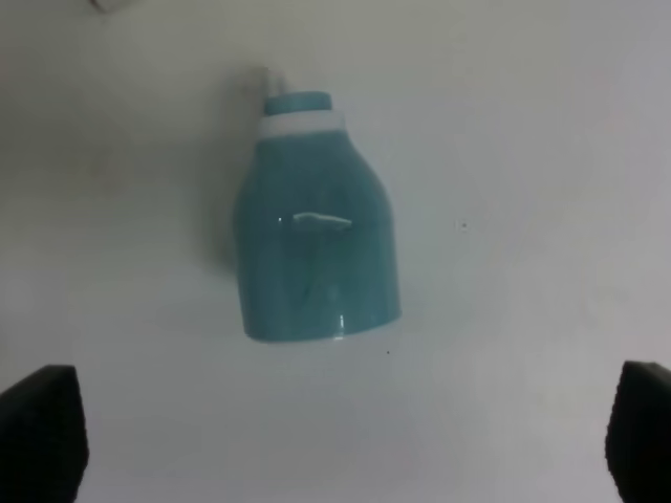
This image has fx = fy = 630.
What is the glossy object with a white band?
It looks like a small bottle-shaped object.

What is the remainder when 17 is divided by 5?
The remainder is 2.

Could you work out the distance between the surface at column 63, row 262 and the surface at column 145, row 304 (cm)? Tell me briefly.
Close to 4.2 cm.

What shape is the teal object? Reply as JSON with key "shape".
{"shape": "bottle"}

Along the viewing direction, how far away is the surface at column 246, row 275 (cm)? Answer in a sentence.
Its depth is about 22.1 cm.

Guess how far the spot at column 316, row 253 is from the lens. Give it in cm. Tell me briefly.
21.3 cm.

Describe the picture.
A glossy teal bottle-shaped object with a white band near its top lies on a pale surface, with dark gripper tips at the lower left and right edges.

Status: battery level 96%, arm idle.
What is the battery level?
96%

